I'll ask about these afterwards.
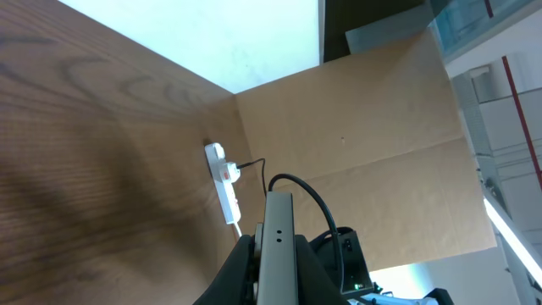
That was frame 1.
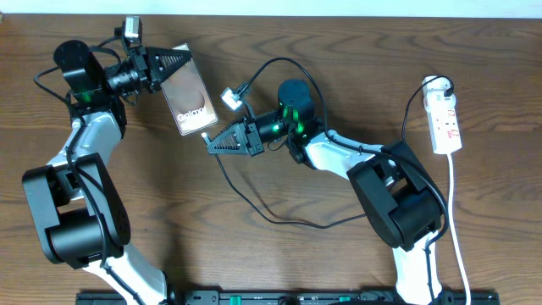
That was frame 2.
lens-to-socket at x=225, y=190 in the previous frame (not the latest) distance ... 682 mm
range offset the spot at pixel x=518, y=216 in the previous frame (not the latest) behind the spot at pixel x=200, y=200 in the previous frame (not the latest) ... 2069 mm
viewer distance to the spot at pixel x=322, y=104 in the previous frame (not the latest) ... 1046 mm
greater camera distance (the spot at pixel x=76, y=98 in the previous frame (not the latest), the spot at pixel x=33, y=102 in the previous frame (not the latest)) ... the spot at pixel x=76, y=98 in the previous frame (not the latest)
